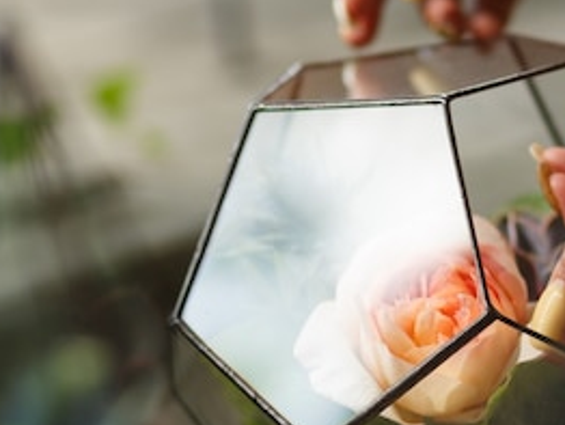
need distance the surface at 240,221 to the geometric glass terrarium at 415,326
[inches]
3.8 in
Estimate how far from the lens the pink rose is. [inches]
33.1 in
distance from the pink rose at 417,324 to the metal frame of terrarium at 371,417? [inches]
1.4 in
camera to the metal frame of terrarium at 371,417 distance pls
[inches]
33.5 in
